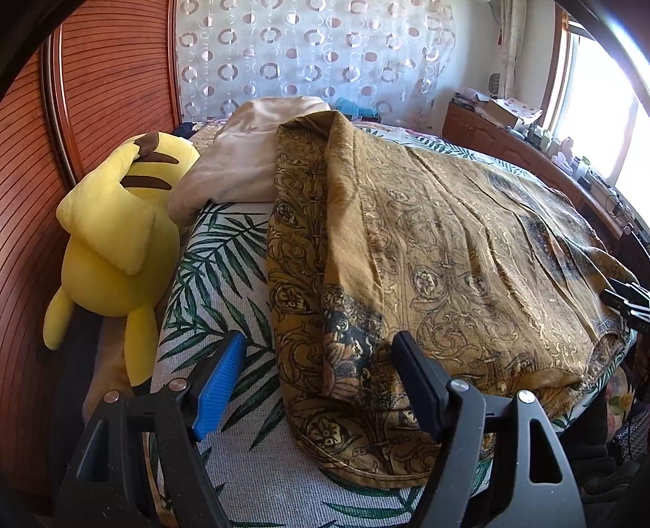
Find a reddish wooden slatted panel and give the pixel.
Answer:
(101, 81)

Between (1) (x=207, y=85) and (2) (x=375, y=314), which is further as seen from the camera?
(1) (x=207, y=85)

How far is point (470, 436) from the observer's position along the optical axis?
0.151ft

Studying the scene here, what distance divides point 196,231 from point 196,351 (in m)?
0.092

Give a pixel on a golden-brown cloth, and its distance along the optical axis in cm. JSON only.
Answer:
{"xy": [447, 252], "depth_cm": 15.1}

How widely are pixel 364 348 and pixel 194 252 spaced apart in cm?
12.2

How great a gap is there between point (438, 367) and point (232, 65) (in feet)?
6.711

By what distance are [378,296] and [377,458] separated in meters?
0.075

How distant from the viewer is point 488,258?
0.496ft

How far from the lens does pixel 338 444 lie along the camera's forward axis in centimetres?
8.5

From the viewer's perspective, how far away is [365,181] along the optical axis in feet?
0.603

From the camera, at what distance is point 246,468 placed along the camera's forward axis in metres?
0.079

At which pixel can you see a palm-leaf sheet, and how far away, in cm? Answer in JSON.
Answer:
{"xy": [219, 260], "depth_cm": 14.8}

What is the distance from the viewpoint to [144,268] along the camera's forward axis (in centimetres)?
28.3

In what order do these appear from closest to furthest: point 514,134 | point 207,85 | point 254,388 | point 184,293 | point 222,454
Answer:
1. point 222,454
2. point 254,388
3. point 184,293
4. point 514,134
5. point 207,85

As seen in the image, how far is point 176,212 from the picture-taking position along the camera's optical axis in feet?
0.621

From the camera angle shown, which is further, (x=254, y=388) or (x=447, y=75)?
(x=447, y=75)

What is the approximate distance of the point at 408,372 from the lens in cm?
8.4

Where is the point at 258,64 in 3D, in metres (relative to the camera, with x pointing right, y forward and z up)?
(-0.434, 1.294, 1.494)

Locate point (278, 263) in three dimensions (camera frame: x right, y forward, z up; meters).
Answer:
(-0.022, 0.137, 0.005)

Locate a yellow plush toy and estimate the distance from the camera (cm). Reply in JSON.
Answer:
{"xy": [109, 244], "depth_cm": 21.6}
